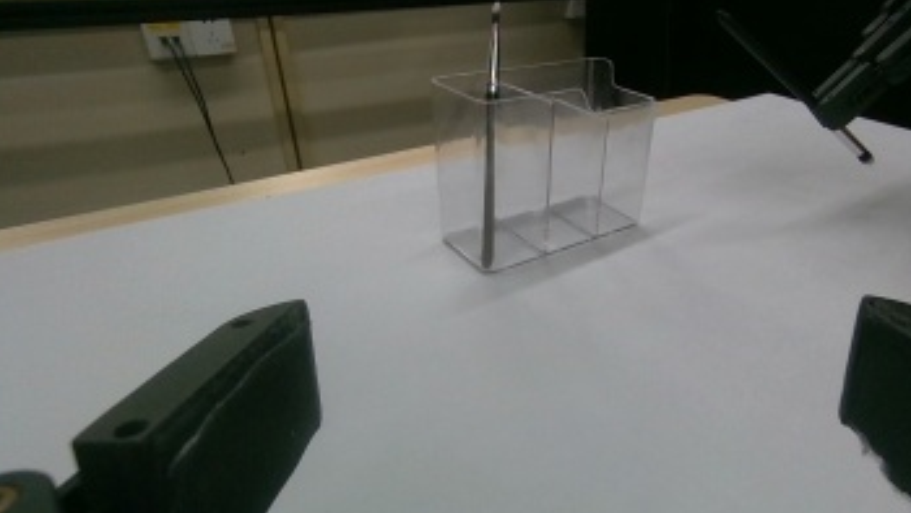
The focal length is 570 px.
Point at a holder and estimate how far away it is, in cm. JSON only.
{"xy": [555, 167], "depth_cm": 31.9}
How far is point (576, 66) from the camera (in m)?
0.367
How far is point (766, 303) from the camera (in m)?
0.315
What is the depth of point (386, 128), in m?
1.597
